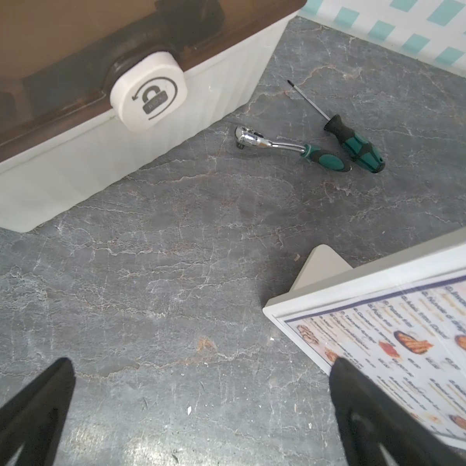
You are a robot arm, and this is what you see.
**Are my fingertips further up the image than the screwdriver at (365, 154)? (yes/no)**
No

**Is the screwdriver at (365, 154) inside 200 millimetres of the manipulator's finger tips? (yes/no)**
No

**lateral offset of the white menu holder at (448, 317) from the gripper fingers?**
136 millimetres right

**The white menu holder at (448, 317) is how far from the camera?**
142 millimetres

